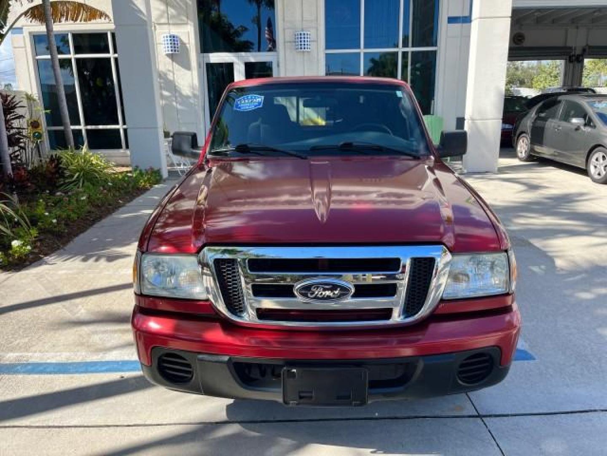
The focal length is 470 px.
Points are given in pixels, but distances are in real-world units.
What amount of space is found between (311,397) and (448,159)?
10.4 meters

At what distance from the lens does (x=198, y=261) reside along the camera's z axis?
2.17 metres

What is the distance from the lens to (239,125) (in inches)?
142

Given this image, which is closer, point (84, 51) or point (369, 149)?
point (369, 149)

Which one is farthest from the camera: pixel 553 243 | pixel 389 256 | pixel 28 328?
pixel 553 243

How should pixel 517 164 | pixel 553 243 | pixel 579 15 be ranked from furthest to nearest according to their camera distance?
1. pixel 579 15
2. pixel 517 164
3. pixel 553 243

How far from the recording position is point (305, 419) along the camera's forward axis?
2.68 metres

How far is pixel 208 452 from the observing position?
247 cm

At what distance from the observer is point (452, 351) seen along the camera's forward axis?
6.86 ft

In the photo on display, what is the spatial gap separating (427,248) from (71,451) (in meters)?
2.13

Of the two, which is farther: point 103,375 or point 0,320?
point 0,320

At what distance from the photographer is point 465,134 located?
150 inches

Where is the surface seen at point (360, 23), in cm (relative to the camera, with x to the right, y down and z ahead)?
(150, -536, 1232)

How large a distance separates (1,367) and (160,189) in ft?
20.4

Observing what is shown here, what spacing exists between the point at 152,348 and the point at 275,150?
161 cm

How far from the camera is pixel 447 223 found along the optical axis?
221cm

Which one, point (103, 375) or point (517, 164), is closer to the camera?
point (103, 375)

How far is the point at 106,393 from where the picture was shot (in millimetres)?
2969

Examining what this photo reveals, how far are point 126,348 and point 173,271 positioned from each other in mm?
1586

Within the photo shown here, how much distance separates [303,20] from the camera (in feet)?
38.9

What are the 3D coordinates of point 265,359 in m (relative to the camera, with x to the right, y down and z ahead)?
(-0.17, 0.58, 2.08)

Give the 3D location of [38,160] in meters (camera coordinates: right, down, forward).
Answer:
(-6.25, -1.58, 11.08)

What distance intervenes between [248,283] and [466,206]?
3.95 ft
